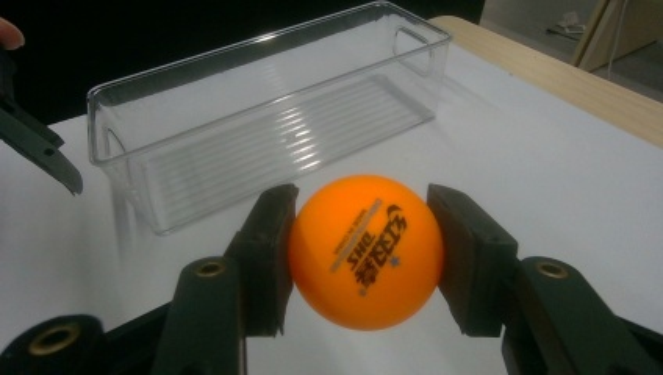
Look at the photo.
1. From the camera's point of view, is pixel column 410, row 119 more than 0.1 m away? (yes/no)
yes
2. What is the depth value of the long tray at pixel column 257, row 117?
about 0.219 m
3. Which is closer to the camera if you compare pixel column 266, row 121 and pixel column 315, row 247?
pixel column 315, row 247
